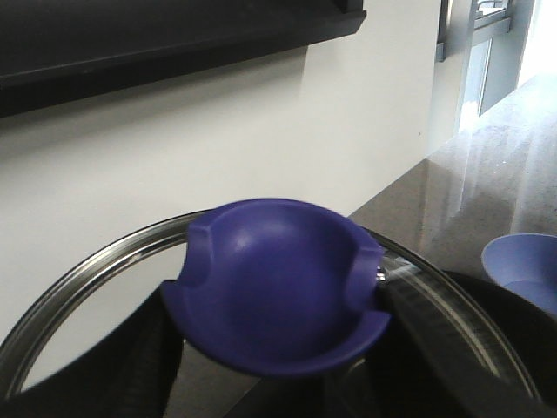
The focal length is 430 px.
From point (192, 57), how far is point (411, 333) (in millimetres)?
267

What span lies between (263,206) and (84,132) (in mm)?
249

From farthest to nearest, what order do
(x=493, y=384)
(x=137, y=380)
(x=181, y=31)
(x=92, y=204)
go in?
(x=92, y=204)
(x=181, y=31)
(x=137, y=380)
(x=493, y=384)

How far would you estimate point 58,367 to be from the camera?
2.85 inches

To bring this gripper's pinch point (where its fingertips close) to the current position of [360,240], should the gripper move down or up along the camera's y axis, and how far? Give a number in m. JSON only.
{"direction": "up", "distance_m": 0.019}

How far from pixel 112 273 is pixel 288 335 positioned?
100 millimetres

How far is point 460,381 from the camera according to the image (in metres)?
0.08

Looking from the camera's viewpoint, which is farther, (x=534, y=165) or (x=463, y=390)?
(x=534, y=165)

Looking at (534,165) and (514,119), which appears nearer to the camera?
(534,165)

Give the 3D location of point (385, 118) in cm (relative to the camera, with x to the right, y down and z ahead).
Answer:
(17.8, -12.1, 71.6)

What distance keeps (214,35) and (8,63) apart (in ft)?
0.47

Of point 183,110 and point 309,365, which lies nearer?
point 309,365

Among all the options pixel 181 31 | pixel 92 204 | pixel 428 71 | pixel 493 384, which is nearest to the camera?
pixel 493 384

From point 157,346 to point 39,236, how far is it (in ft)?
0.87

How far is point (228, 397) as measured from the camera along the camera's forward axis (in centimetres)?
41.7

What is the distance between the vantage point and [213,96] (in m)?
0.42

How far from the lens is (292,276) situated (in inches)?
4.77

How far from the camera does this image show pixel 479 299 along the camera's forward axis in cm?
36.3

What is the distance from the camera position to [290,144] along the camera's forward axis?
0.54 meters

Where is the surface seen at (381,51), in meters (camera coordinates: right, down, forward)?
(0.153, -0.208, 0.641)

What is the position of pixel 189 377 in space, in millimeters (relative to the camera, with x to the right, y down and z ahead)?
(-91, 189, 440)

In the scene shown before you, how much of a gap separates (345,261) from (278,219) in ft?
0.08

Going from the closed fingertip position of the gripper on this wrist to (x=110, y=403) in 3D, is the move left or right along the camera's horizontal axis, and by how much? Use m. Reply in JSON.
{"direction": "left", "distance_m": 0.031}

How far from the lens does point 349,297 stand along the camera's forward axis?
0.368ft

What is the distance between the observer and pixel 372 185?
2.461 feet

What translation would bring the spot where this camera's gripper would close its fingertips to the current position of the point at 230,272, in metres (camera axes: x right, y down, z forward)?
(-0.013, -0.011, 0.003)

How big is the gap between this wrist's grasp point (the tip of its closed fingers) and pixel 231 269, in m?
0.02
